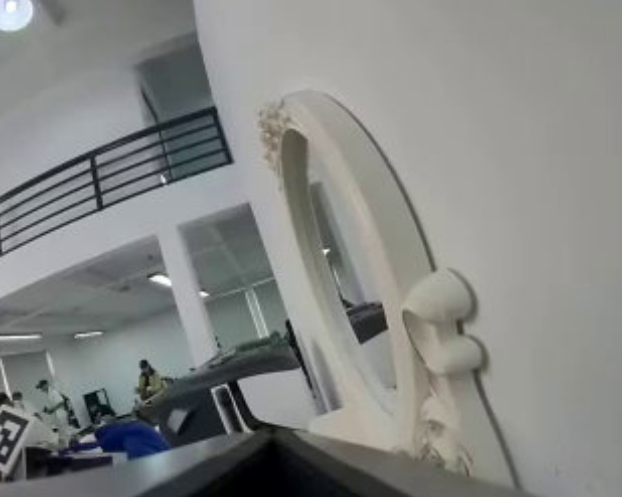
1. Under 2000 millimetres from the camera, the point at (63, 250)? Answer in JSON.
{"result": false}
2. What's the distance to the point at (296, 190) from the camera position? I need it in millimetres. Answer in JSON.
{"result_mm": 736}
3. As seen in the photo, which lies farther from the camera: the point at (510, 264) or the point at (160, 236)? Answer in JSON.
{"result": "point at (160, 236)"}
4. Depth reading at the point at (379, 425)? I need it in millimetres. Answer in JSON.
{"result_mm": 552}
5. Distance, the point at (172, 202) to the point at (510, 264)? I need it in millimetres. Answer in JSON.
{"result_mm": 3042}
